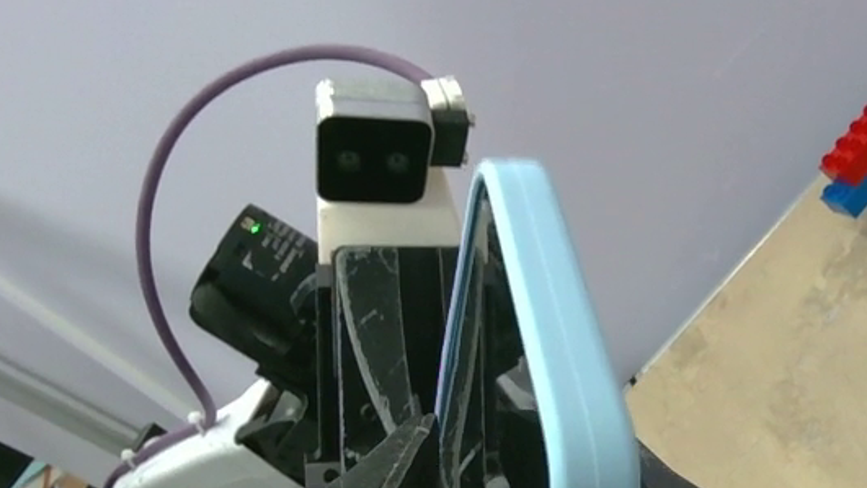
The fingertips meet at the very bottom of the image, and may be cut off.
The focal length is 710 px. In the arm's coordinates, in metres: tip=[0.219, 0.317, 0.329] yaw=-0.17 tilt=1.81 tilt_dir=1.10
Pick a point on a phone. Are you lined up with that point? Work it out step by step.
Phone: at (518, 260)
Going straight down, the gripper lands: below the image
Gap right in the image: about 0.039 m
Gap up in the image: about -0.015 m, ignoring height (the point only appears above the landing spot because of the viewpoint)
Image right, in the arm's axes = (cos(yaw), sin(yaw)) = (cos(-0.17), sin(-0.17)) = (0.986, -0.169)
Image up, in the arm's axes = (-sin(yaw), cos(yaw)) = (0.169, 0.986)
Move = gap right * image right + gap up * image up = 0.039 * (0.986, -0.169) + (-0.015) * (0.169, 0.986) = (0.036, -0.021) m
Target = tip + move = (0.219, 0.317) + (0.036, -0.021) = (0.255, 0.296) m
Length of the move = sqrt(0.036^2 + (-0.021)^2) = 0.042 m
Lined up (within 0.02 m)? 0.042 >= 0.02, so no
